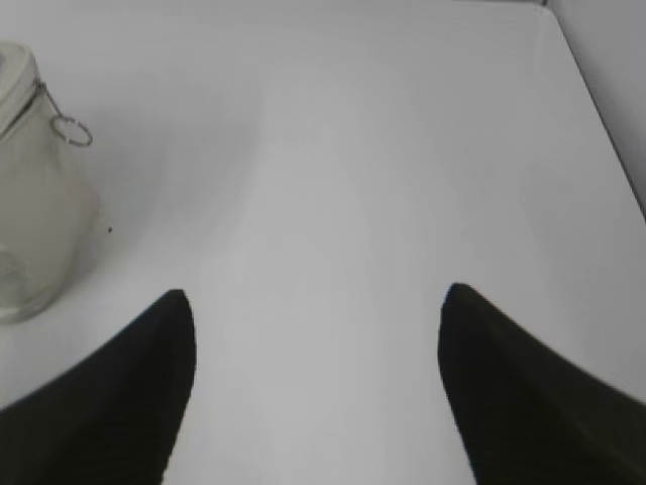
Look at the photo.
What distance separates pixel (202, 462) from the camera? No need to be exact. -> roughly 306 mm
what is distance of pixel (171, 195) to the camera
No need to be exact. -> roughly 418 mm
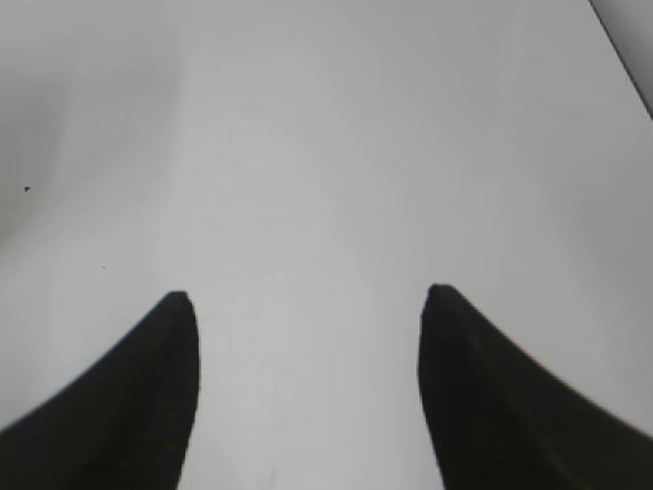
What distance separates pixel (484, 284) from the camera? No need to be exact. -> roughly 372 mm
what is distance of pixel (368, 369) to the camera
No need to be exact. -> roughly 341 mm
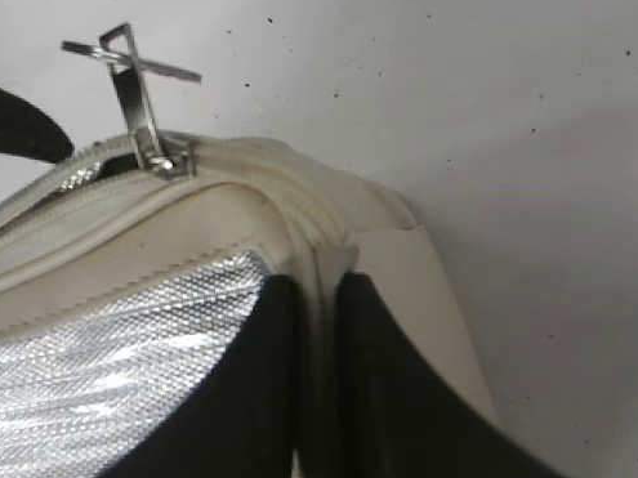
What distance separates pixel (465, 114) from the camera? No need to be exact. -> roughly 218 mm
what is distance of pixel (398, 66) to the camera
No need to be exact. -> roughly 225 mm
